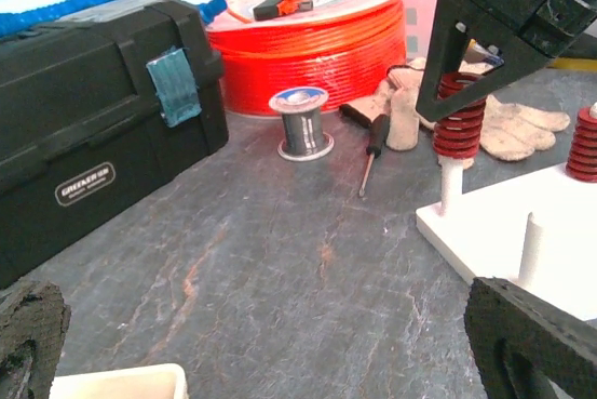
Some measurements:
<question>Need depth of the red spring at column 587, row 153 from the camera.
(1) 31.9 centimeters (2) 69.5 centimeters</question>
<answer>1</answer>
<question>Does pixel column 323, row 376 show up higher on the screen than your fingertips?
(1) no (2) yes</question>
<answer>1</answer>
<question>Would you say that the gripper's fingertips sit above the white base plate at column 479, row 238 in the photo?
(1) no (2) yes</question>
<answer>1</answer>
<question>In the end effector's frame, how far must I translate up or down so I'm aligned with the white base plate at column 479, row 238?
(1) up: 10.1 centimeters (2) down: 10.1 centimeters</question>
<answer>2</answer>
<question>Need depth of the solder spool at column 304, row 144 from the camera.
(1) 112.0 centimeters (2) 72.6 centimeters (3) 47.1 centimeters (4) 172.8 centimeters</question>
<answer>3</answer>
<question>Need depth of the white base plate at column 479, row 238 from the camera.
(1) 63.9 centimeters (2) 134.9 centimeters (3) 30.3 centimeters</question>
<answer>3</answer>
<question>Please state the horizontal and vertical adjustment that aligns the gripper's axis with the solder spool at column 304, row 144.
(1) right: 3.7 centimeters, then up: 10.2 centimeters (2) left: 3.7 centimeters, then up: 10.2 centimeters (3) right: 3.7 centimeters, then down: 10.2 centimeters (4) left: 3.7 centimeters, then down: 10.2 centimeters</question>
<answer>3</answer>
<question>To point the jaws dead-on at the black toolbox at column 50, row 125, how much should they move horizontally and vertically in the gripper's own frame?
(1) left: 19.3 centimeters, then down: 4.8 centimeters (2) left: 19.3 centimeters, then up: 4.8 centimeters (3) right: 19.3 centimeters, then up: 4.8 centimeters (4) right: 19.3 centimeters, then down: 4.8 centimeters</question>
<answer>1</answer>
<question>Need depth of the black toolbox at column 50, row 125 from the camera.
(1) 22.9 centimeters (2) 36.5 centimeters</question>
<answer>2</answer>
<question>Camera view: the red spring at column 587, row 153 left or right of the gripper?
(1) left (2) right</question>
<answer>2</answer>
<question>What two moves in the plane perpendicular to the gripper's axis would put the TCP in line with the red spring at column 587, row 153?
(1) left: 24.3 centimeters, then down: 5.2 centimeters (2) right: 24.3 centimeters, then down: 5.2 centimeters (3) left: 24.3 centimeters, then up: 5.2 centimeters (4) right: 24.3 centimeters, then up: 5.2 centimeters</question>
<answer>2</answer>
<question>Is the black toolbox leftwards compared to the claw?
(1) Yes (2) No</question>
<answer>1</answer>
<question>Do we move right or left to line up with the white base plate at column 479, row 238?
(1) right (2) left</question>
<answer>1</answer>
